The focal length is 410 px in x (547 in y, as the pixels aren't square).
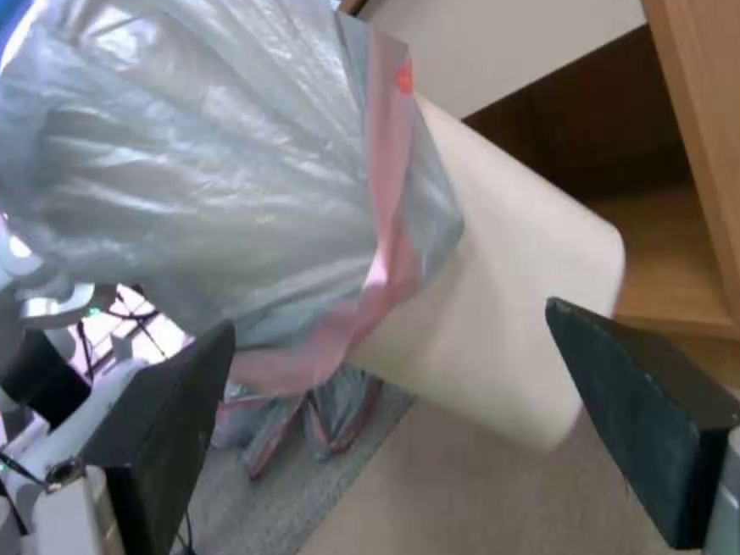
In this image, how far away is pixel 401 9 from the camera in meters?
0.481

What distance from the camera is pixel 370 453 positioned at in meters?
0.679

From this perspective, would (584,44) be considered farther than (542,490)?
No

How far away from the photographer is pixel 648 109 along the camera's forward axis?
25.73 inches

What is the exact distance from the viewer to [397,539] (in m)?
0.528

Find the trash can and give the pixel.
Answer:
[496, 333]

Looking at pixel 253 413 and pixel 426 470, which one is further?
pixel 253 413

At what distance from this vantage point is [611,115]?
698 mm

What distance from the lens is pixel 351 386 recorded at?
777mm

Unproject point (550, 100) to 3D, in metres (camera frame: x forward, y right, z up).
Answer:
(0.760, 0.329, 0.242)

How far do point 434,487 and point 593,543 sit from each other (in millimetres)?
208

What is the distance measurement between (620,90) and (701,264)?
0.317 metres

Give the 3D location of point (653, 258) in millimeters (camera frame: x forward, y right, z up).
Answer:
(489, 332, 16)

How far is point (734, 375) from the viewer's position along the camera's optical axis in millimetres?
398

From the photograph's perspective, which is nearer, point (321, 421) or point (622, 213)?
point (622, 213)

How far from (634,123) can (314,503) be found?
2.295ft

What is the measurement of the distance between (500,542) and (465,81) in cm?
38.5

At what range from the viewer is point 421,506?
0.542 metres
